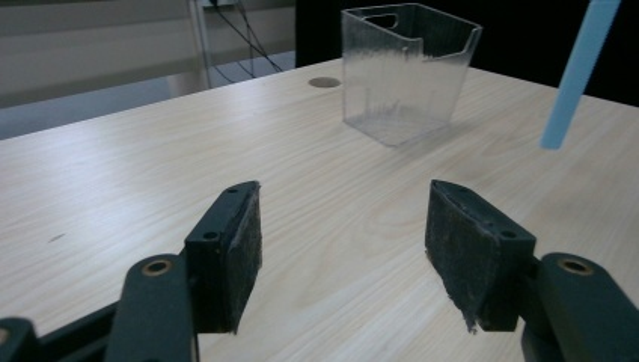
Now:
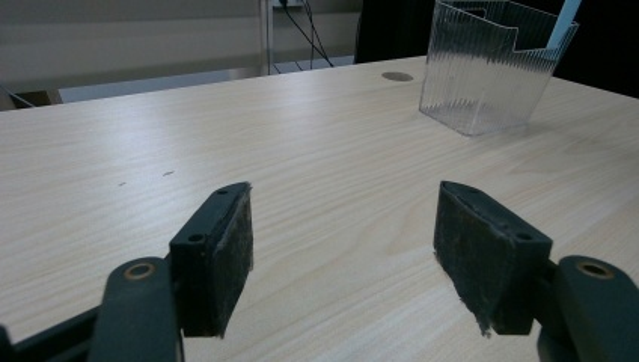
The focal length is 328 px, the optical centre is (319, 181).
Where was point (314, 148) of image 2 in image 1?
[230, 181]
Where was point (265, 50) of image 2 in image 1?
[201, 53]
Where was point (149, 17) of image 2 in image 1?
[63, 26]
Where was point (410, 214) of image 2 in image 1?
[328, 250]
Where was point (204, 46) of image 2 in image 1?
[132, 54]
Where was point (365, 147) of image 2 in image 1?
[285, 172]
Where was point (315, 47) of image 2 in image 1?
[253, 46]
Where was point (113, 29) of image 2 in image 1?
[19, 42]
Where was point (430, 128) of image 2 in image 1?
[354, 141]
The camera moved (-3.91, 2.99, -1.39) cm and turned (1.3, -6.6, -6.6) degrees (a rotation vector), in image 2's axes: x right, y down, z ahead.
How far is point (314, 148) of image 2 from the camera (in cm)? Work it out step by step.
Match in image 1: (230, 181)
Lens distortion: small
Without the rotation = (230, 181) rotated by (-1.3, 6.6, 6.6) degrees = (270, 181)
Shift in x = 270 - 314 = -44 px
Pixels from centre = 270 - 319 = -49 px
Depth = (focal length * move right - pixels from centre * move ahead) / shift = (328 * (-3.91) - (-49) * (-1.39)) / (-44) = (-1282.48 - 68.11) / (-44) = -1350.59 / (-44) = 30.7 cm
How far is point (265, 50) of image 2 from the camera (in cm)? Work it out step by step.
Match in image 1: (201, 53)
Lens distortion: small
Without the rotation = (201, 53) rotated by (-1.3, 6.6, 6.6) degrees = (257, 55)
Shift in x = 257 - 265 = -8 px, too small to triangulate
Estimated depth: about 163.8 cm
